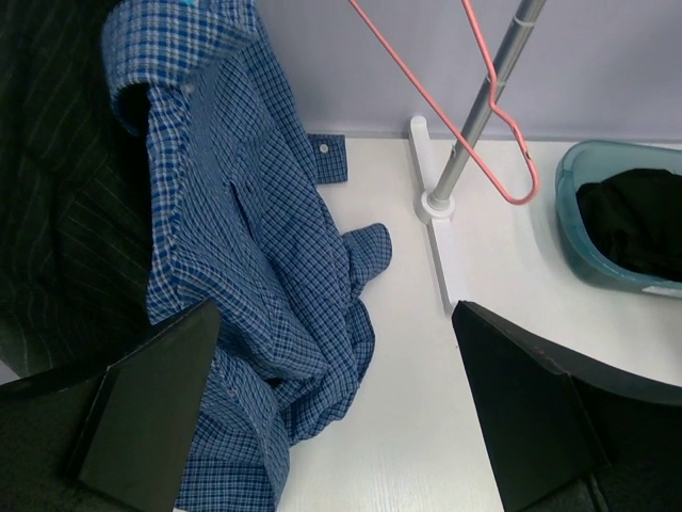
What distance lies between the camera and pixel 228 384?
0.239 m

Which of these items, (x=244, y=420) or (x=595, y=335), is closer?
(x=244, y=420)

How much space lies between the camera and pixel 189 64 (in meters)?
0.210

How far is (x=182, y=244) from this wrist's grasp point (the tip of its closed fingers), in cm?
10.7

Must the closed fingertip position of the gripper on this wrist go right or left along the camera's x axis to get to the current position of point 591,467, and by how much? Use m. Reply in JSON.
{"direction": "right", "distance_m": 0.045}

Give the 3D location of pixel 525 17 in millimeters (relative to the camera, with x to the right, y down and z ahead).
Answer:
(165, -218, 370)

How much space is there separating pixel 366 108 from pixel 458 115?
0.553 feet

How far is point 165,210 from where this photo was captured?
0.197 m

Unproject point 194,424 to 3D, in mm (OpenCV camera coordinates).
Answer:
(-46, 50, 127)

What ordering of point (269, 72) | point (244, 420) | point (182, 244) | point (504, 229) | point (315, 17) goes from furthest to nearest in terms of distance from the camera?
point (504, 229), point (315, 17), point (269, 72), point (244, 420), point (182, 244)

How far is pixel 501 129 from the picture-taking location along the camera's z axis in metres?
0.765

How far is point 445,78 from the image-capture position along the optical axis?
2.168 feet

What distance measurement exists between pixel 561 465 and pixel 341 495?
0.447 m

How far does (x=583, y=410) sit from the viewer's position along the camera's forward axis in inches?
2.88

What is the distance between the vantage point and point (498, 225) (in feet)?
2.168

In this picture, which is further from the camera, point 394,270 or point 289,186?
point 394,270

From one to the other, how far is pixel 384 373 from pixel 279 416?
17.1cm

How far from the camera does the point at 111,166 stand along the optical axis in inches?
11.44

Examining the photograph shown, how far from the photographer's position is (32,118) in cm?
23.7

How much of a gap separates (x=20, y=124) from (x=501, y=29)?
601 millimetres

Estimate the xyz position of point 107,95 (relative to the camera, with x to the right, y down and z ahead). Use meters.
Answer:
(-0.170, -0.118, 0.296)

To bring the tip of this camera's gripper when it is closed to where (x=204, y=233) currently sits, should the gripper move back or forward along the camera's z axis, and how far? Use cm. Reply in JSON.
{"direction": "forward", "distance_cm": 10.7}

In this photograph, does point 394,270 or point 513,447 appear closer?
point 513,447

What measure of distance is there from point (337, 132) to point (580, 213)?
0.411m

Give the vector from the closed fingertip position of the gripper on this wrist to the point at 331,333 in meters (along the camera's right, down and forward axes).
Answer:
(-0.010, 0.060, 0.301)

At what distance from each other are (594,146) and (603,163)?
33mm

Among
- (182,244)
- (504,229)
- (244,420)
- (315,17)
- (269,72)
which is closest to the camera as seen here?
(182,244)
